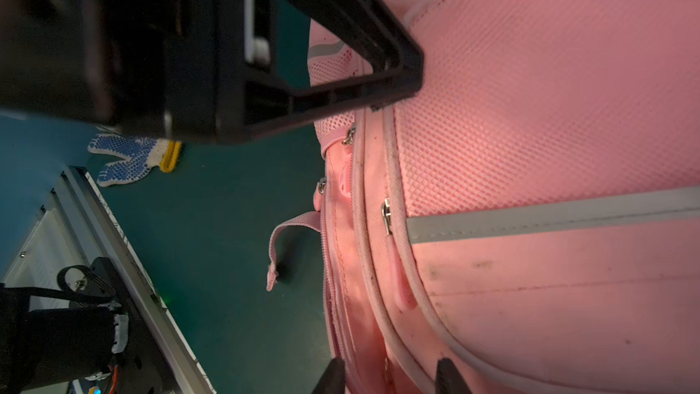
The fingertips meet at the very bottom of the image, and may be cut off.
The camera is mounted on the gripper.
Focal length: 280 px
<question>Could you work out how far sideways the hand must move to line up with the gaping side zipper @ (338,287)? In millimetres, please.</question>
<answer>left: 28 millimetres</answer>
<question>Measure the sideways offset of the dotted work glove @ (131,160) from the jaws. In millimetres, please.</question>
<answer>left: 331 millimetres</answer>
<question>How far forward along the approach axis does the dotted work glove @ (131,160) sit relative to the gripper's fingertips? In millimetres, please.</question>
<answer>about 290 millimetres</answer>
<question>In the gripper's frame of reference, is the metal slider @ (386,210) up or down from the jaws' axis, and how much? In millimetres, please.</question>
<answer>up: 43 millimetres</answer>
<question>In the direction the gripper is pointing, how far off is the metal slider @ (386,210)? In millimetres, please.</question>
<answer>about 46 millimetres</answer>
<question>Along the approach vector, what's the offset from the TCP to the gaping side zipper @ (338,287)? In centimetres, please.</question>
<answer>about 5.2 centimetres</answer>
